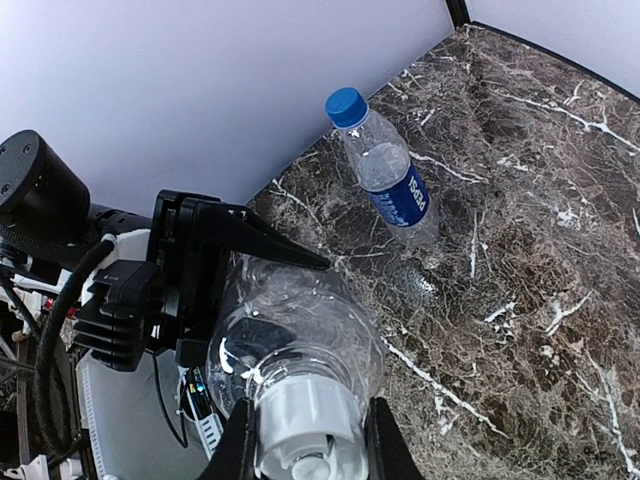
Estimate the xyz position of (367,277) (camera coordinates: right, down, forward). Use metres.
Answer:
(0.074, 0.048, 0.438)

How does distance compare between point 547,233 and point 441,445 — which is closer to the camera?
point 441,445

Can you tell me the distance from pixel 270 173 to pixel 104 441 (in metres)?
0.677

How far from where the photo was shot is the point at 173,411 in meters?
0.500

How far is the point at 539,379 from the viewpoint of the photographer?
28.0cm

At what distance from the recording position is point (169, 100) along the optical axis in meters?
0.478

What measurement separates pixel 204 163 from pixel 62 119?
0.262 m

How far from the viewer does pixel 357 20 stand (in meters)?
0.518

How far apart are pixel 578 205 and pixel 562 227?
0.038 m

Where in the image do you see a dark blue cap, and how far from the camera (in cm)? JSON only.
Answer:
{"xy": [347, 107], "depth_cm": 24.4}

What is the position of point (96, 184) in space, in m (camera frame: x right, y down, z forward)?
(-0.367, -0.096, 0.504)

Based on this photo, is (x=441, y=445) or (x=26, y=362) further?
(x=26, y=362)

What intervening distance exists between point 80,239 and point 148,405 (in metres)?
0.488

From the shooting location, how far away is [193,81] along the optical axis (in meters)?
0.476

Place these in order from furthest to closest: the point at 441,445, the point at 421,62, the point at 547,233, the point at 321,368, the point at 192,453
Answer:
the point at 421,62
the point at 192,453
the point at 547,233
the point at 441,445
the point at 321,368

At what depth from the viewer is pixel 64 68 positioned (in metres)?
0.363

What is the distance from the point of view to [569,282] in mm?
301

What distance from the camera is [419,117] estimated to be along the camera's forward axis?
0.504m
